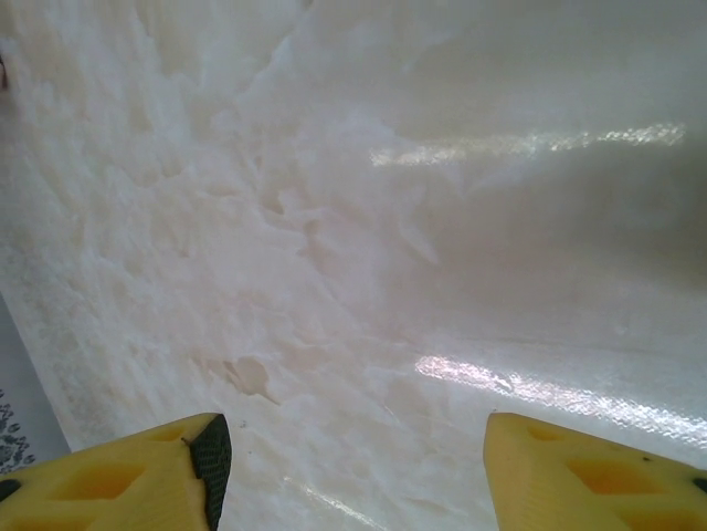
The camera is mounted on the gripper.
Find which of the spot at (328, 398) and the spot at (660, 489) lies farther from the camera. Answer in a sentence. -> Comparing the spot at (660, 489) and the spot at (328, 398), the more distant object is the spot at (328, 398).
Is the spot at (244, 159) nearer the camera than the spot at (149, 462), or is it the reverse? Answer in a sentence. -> Of the spot at (244, 159) and the spot at (149, 462), the one in front from the camera's view is the spot at (149, 462).
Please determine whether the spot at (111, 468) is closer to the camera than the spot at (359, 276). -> Yep.
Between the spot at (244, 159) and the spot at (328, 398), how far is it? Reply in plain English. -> Straight-line distance, the spot at (328, 398) to the spot at (244, 159): 113 mm.
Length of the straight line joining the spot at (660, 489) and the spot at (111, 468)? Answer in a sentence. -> As the crow flies, the spot at (660, 489) to the spot at (111, 468) is 85 mm.
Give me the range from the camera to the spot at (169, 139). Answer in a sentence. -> In this image, the depth of the spot at (169, 139) is roughly 209 mm.
